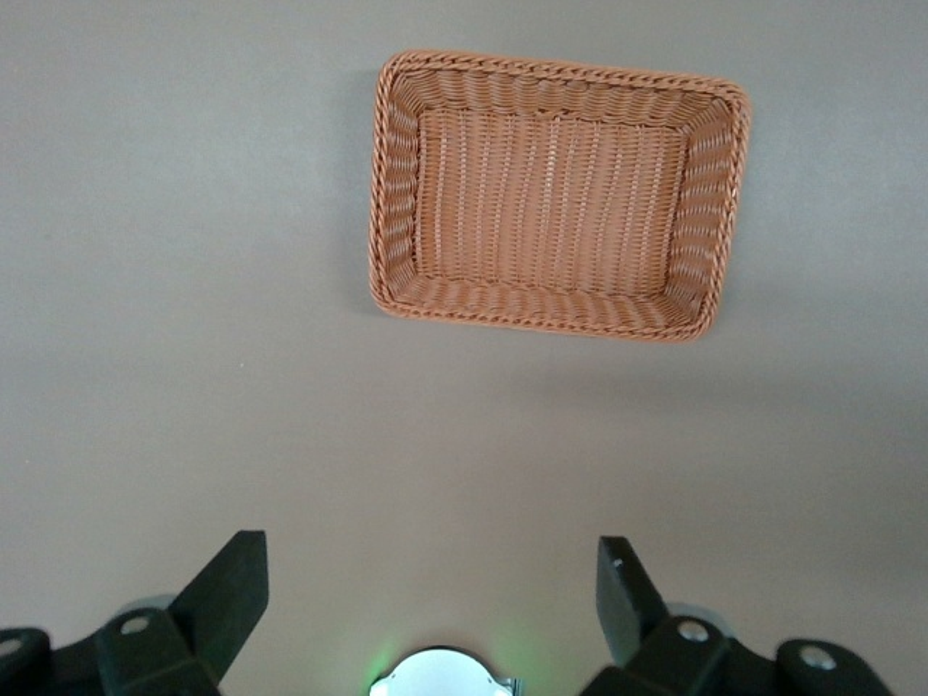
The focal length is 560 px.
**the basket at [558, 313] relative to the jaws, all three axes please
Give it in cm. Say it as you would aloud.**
right by ten centimetres, up by seven centimetres and forward by forty-two centimetres

